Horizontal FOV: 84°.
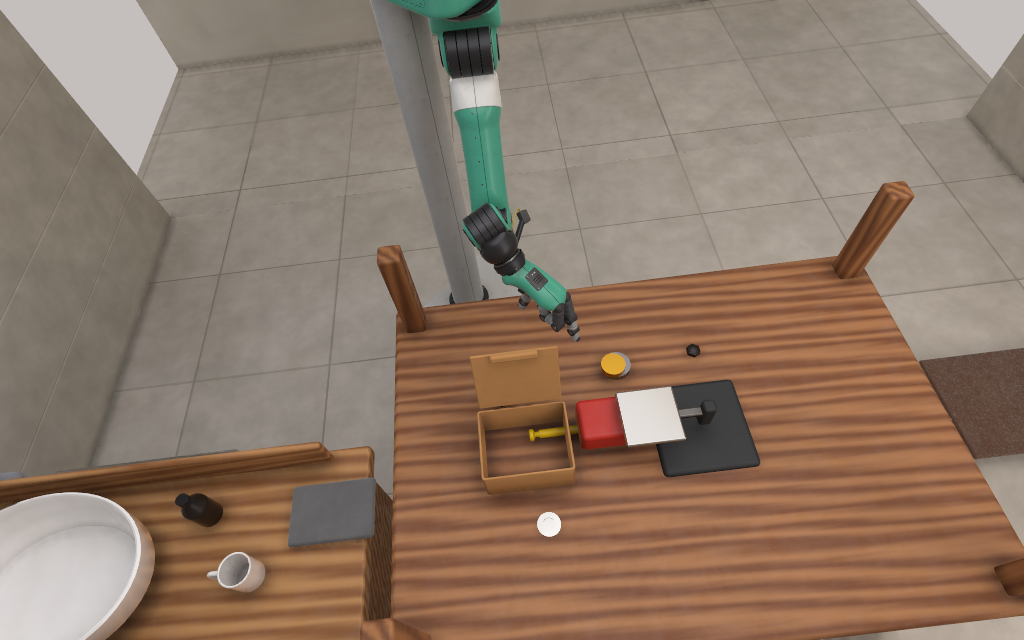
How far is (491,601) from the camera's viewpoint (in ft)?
3.804

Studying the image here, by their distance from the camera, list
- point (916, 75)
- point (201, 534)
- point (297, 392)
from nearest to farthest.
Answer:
point (201, 534) → point (297, 392) → point (916, 75)

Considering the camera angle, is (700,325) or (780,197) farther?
(780,197)

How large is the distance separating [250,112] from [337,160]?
81.3 centimetres

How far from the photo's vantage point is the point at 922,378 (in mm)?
1354

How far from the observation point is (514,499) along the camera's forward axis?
1270mm

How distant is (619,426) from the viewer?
126.2 centimetres

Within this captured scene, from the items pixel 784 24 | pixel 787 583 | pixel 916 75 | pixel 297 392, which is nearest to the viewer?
pixel 787 583

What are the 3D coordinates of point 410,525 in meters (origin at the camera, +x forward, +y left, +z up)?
(1.256, 0.225, -0.456)

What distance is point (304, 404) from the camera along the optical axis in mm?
2374

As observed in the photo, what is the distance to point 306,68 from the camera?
3756mm

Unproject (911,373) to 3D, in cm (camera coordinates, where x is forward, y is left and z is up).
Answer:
(136.4, -96.2, -12.9)

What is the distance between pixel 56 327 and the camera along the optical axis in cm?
220.8

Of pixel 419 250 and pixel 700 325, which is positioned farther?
pixel 419 250

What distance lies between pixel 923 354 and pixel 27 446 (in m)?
3.411

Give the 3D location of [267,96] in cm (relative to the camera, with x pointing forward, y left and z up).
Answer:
(361.4, 156.1, 142.7)

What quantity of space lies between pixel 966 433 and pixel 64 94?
3.801 m

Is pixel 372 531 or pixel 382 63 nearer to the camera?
pixel 372 531

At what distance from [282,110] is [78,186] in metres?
1.392

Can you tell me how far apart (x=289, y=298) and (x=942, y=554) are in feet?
8.332

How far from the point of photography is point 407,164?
3.154m

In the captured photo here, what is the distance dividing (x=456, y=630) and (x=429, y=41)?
4.262 feet

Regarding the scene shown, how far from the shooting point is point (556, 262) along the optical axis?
2.690 m
